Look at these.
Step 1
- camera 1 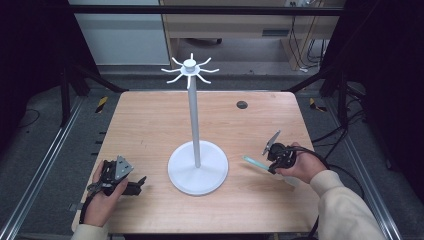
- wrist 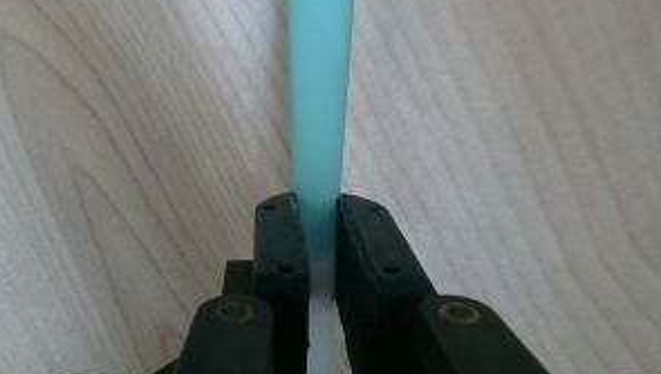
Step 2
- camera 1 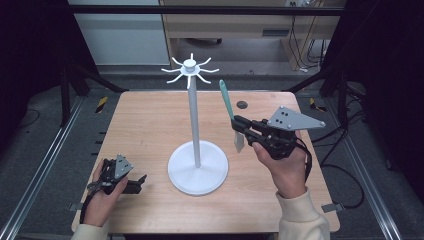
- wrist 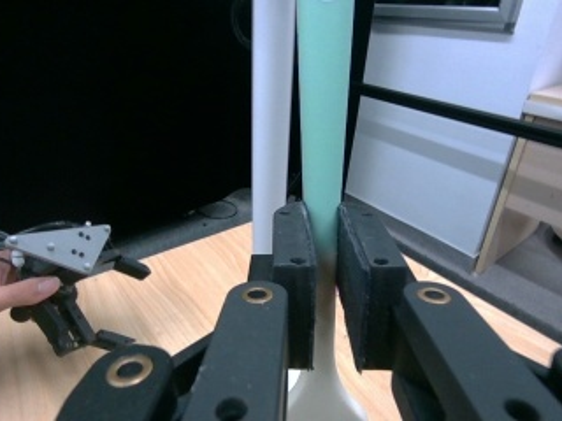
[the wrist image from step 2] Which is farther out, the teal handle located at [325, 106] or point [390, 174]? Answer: Point [390, 174].
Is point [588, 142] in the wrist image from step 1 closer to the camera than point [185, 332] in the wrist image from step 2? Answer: Yes.
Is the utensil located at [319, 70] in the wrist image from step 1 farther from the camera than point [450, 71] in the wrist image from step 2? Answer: No.
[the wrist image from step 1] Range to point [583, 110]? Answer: 142 mm.
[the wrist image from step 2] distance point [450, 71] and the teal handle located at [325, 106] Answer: 1547 mm.
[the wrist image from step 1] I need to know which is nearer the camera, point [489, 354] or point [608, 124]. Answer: Point [489, 354].
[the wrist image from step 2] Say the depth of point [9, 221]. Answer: 1245 mm.
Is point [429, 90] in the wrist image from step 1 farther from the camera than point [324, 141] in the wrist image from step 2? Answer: Yes.
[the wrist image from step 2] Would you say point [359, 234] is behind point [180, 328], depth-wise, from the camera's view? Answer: No.
